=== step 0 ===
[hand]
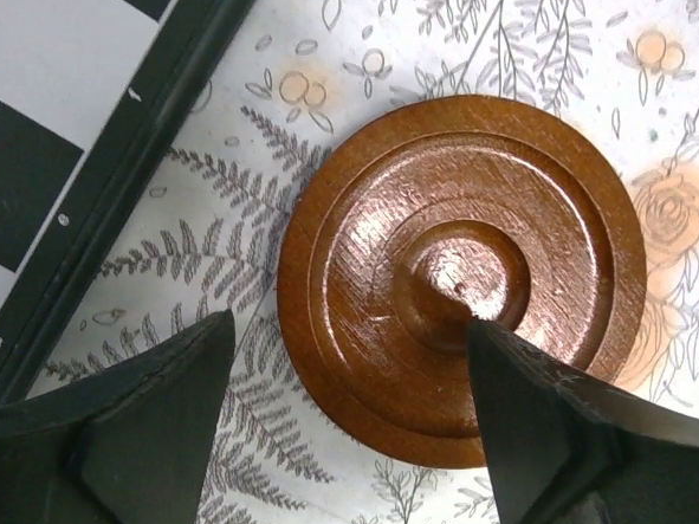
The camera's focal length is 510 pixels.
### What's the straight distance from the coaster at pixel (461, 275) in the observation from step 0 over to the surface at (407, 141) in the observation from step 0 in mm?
42 mm or so.

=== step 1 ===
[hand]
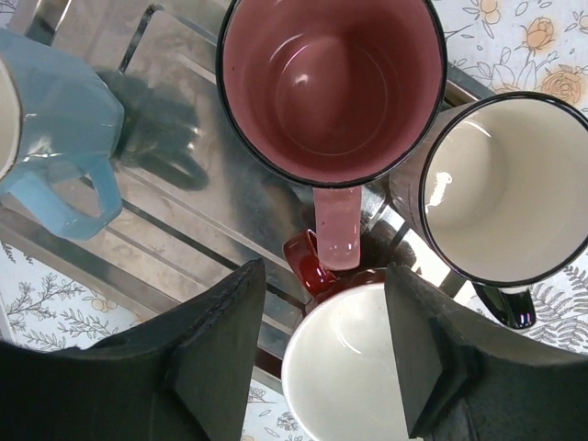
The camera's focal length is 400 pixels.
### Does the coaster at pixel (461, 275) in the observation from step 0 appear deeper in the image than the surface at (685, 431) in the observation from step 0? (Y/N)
Y.

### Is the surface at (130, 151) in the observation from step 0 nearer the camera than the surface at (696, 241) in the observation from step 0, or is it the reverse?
The closer one is the surface at (130, 151) in the observation from step 0.

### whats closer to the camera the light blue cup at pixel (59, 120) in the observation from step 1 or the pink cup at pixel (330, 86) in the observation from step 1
The light blue cup, by the look of it.

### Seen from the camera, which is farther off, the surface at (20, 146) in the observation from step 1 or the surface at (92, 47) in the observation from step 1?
The surface at (92, 47) in the observation from step 1 is deeper.

